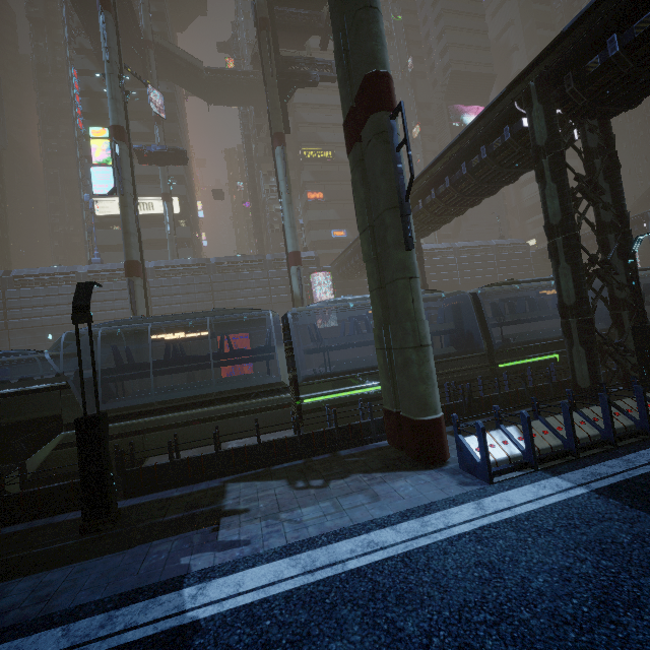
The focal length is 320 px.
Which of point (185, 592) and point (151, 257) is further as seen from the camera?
point (151, 257)

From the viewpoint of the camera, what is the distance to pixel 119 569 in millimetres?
5668

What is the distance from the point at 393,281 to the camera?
8484 mm

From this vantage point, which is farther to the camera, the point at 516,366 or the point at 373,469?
the point at 516,366

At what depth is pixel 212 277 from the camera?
112 ft

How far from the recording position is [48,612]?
4.85 metres

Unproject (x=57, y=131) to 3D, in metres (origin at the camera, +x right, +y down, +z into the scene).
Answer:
(-54.86, -39.66, 66.62)

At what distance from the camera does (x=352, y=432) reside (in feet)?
33.9

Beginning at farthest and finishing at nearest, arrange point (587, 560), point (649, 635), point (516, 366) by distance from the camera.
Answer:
point (516, 366), point (587, 560), point (649, 635)

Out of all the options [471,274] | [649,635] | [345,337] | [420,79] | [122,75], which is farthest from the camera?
[420,79]

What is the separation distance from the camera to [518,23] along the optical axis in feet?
243

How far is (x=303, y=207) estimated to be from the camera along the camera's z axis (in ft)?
164

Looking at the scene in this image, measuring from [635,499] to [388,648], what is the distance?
5.19 meters

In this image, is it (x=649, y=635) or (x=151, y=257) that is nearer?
(x=649, y=635)

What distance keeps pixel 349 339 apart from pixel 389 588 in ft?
27.6

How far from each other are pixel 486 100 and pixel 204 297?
61593 mm

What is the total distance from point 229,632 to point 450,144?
18570 mm

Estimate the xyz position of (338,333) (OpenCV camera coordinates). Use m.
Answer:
(1.58, 0.99, 37.38)

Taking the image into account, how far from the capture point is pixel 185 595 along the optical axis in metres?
4.82

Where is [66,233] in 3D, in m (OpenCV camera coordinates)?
(-52.14, -18.54, 65.56)

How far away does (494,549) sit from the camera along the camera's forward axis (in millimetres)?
4910

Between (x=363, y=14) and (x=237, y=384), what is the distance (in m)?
11.1

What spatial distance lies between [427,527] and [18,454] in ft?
36.8
